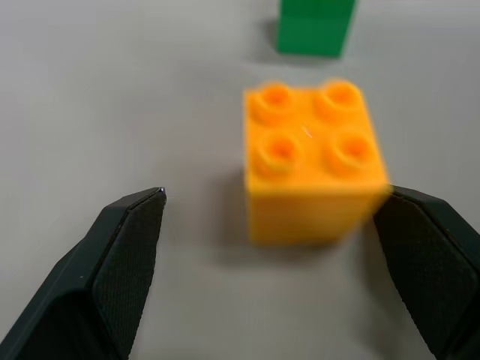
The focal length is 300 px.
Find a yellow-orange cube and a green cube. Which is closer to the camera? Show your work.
Yellow-orange cube: pixel (317, 178), depth ≈ 7.0 cm
Green cube: pixel (312, 25), depth ≈ 12.4 cm
Comparison: 7.0 < 12.4
Answer: yellow-orange cube
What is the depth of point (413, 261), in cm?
7.5
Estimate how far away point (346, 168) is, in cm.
6.8
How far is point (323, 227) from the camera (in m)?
0.08
